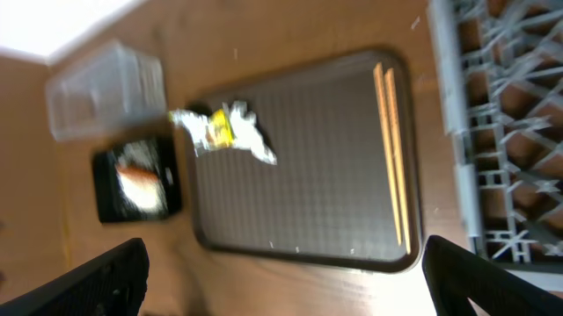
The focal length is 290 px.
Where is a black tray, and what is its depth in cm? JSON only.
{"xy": [302, 211], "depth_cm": 45.1}
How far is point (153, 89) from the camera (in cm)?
57.8
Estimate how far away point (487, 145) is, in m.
0.32
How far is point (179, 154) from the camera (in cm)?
58.9
